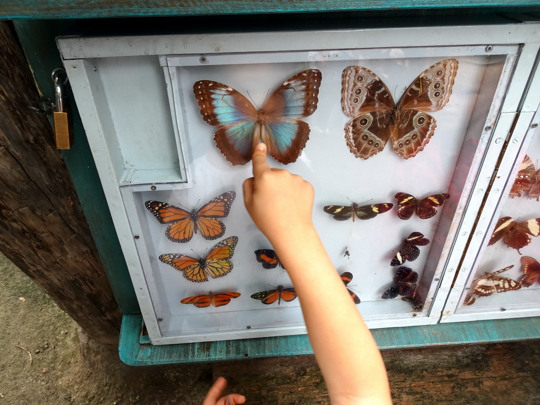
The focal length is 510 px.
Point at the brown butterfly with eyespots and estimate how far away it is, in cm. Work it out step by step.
Pixel: (391, 114)
Endpoints: (345, 127), (451, 89)
Size in pixels = √((451 − 345)² + (127 − 89)²) = 113 px
Real size ≈ 11.4 cm
Distance from the camera = focal length × real size / size in pixels = 510 × 11.4 / 113 = 51.5 cm
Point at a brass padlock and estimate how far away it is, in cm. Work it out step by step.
Pixel: (61, 113)
Endpoints: (58, 69), (65, 148)
Size in pixels = √((65 − 58)² + (148 − 69)²) = 79 px
Real size ≈ 7.6 cm
Distance from the camera = focal length × real size / size in pixels = 510 × 7.6 / 79 = 49.1 cm
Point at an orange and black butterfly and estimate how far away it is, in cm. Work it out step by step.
Pixel: (194, 218)
Endpoints: (158, 220), (228, 214)
Size in pixels = √((228 − 158)² + (220 − 214)²) = 70 px
Real size ≈ 8.0 cm
Distance from the camera = focal length × real size / size in pixels = 510 × 8.0 / 70 = 58.3 cm
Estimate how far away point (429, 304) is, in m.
0.665
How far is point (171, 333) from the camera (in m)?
0.668
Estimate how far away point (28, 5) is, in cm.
38.7
